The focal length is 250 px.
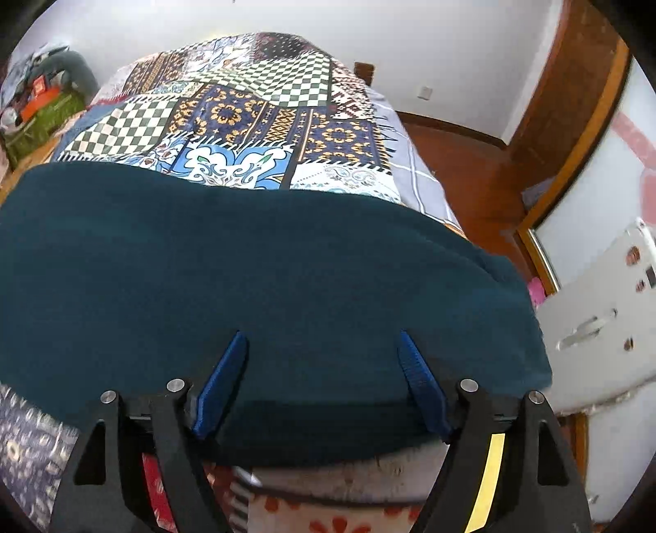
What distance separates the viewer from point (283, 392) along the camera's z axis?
9.7 centimetres

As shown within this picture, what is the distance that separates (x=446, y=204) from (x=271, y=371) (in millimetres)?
270

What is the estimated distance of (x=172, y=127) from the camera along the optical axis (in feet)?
0.757

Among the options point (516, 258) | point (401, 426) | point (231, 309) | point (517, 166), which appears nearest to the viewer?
point (401, 426)

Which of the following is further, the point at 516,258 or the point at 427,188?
the point at 516,258

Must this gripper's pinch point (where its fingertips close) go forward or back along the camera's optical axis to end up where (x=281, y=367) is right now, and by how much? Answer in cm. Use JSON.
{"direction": "back", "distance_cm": 2.6}

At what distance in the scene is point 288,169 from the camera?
224 mm

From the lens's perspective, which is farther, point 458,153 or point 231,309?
point 458,153

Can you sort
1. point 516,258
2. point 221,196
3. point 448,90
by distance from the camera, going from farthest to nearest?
point 448,90 → point 516,258 → point 221,196

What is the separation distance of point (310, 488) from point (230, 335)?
8.4 cm

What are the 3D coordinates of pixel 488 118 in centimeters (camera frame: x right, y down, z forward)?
(126.0, -115.1, 132.3)

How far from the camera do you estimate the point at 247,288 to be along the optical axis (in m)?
0.121

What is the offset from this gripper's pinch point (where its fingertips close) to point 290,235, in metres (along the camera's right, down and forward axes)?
(-0.018, -0.057, 0.012)

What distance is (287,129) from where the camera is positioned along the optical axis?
28.0 centimetres

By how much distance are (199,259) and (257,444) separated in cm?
9.5

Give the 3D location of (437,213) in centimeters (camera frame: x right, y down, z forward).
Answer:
(12.8, -6.4, 25.2)

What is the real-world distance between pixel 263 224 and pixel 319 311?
6.1 centimetres

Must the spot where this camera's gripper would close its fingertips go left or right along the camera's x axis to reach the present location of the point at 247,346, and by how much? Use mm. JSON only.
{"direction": "left", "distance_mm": 33}

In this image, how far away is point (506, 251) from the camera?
2.891 feet

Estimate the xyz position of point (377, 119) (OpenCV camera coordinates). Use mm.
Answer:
(85, -227, 322)

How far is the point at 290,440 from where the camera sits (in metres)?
0.087

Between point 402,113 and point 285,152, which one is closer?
point 285,152

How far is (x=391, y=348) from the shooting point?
0.371 ft

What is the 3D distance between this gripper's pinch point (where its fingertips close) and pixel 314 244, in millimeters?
53

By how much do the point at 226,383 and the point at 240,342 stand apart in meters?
0.020

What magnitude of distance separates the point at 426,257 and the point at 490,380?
84mm

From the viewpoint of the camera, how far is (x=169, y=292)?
0.359 ft
